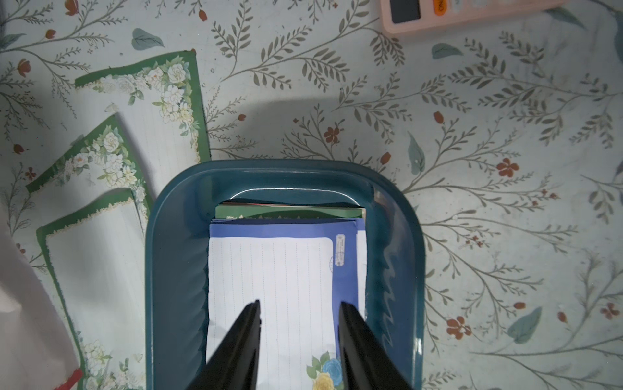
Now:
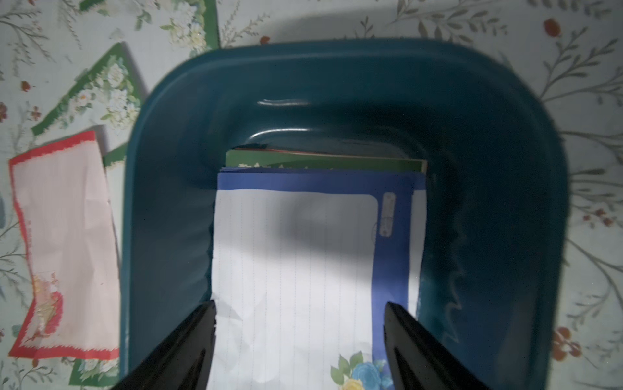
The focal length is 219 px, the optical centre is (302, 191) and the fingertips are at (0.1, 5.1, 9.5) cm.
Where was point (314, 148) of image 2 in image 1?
[284, 200]
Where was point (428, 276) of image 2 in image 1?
[371, 290]
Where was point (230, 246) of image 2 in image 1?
[222, 281]
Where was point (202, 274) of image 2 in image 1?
[201, 306]
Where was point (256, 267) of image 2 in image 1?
[245, 297]
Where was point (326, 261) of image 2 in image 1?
[298, 287]
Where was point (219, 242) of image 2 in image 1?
[214, 279]
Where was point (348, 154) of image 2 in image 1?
[309, 205]
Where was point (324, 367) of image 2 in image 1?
[301, 367]
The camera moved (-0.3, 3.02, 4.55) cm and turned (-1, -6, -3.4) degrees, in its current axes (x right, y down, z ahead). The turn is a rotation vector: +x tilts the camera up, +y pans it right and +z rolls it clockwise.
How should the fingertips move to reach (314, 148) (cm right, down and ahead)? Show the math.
Match in image 1: (284, 200)
Lens distortion: small
Without the rotation = (284, 200) rotated by (1, 6, 3.4) degrees = (307, 196)
Shift in y = 196 - 148 = 48 px
Pixels from centre = 196 - 191 = 5 px
Depth = (focal length * move down - pixels from centre * move ahead) / shift = (219 * 3.02 - 5 * 4.55) / 48 = (661.38 - 22.75) / 48 = 638.63 / 48 = 13.3 cm
Right of the camera = (x - centre x) * depth / focal length = (314 - 302) * 13.3 / 219 = 0.7 cm
Down from the camera = (y - centre y) * depth / focal length = (148 - 191) * 13.3 / 219 = -2.6 cm
Offset = (right, down, depth) - fingertips = (0.7, -2.6, 13.3) - (0.1, 5.1, 9.5) = (0.6, -7.7, 3.8) cm
Is that point where the fingertips would close? no
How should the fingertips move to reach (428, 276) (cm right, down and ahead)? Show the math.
Match in image 1: (371, 290)
Lens distortion: small
Without the rotation = (371, 290) rotated by (1, 6, 3.4) degrees = (390, 294)
Shift in x = 390 - 428 = -38 px
Pixels from centre = 390 - 302 = 88 px
Depth = (focal length * move right - pixels from centre * move ahead) / shift = (219 * (-0.3) - 88 * 4.55) / (-38) = (-65.7 - 400.4) / (-38) = -466.1 / (-38) = 12.3 cm
Right of the camera ≈ 7.1 cm
Down from the camera ≈ 4.4 cm
Offset = (right, down, depth) - fingertips = (7.1, 4.4, 12.3) - (0.1, 5.1, 9.5) = (7.0, -0.7, 2.8) cm
Is that point where the fingertips would close? no
